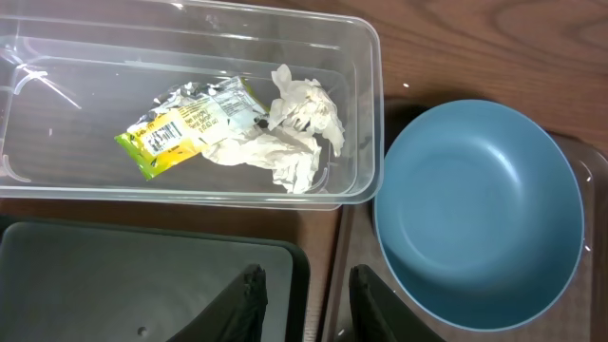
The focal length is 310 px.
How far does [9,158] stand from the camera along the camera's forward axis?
27.0cm

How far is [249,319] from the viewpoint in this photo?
8.0cm

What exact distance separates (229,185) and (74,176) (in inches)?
5.41

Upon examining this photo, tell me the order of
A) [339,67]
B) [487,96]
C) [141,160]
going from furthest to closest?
[487,96] → [339,67] → [141,160]

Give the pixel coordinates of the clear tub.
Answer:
(366, 114)

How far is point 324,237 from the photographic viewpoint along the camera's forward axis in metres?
0.298

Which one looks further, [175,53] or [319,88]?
[175,53]

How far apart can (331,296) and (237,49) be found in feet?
0.816

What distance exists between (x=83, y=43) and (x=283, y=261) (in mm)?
280

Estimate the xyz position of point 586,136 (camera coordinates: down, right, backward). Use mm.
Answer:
(-41, 325, -354)

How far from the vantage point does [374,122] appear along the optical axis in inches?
8.13

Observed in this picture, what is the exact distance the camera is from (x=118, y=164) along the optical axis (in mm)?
281

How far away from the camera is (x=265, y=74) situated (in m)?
0.300

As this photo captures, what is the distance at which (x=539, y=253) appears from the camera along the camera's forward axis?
0.297 m

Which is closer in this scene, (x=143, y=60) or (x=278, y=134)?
(x=278, y=134)

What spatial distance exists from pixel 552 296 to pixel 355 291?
0.280 m

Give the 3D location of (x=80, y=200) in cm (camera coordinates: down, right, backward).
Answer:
(2.6, -20.3, -27.5)

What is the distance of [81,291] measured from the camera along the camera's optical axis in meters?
0.262
